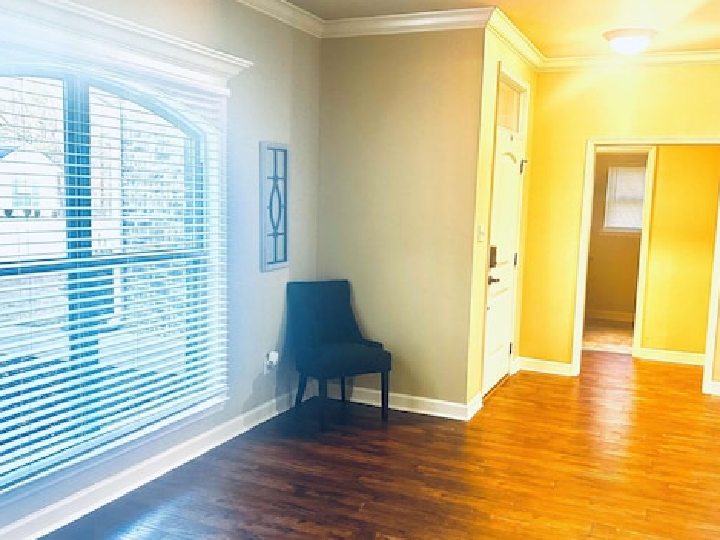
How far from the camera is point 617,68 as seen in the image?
5151 mm

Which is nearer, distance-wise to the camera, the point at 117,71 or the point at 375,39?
the point at 117,71

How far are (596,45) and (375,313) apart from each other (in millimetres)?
2555

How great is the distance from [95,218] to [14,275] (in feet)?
1.56

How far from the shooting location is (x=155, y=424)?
3.38m

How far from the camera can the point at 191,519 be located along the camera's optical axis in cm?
295

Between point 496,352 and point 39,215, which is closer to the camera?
point 39,215

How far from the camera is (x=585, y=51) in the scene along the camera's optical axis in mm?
5000

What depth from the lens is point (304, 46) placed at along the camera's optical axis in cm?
441

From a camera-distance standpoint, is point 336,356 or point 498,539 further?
point 336,356

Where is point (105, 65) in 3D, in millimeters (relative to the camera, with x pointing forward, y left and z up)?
(2924, 1123, 902)

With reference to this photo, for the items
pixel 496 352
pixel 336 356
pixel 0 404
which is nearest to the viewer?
pixel 0 404

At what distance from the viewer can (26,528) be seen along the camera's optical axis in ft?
8.96

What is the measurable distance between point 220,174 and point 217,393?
1269 millimetres

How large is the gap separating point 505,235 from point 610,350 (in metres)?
2.36

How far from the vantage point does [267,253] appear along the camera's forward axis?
13.6 feet

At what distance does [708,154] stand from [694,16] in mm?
2332

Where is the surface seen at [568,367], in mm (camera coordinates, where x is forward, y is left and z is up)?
(5553, -1802, -842)

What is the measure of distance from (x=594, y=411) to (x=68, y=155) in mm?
3735

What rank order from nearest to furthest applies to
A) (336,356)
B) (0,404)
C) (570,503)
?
1. (0,404)
2. (570,503)
3. (336,356)

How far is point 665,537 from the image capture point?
2.85m

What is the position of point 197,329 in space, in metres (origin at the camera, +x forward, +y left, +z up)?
(3.62, 0.90, -0.33)

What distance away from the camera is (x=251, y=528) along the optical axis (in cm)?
287
